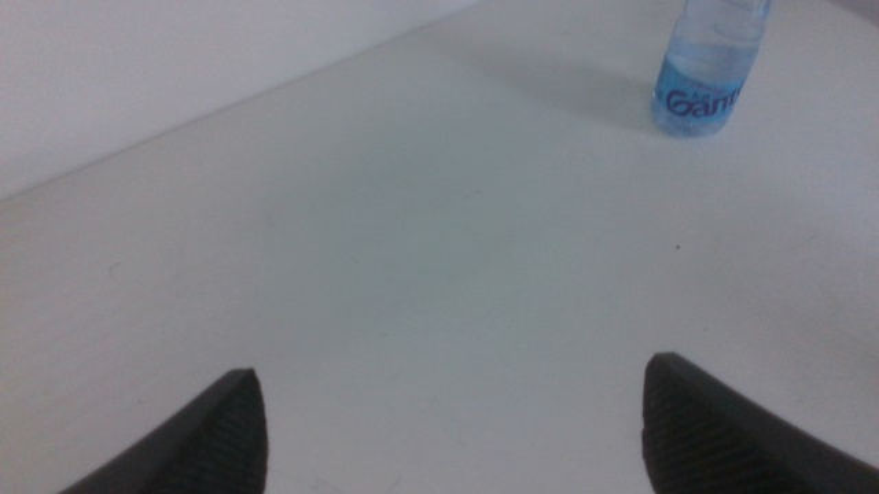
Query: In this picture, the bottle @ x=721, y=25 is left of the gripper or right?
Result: Right
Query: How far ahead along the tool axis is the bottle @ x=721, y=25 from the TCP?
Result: 366 millimeters
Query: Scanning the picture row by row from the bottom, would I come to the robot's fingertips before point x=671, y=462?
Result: No
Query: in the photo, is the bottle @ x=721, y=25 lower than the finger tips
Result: No
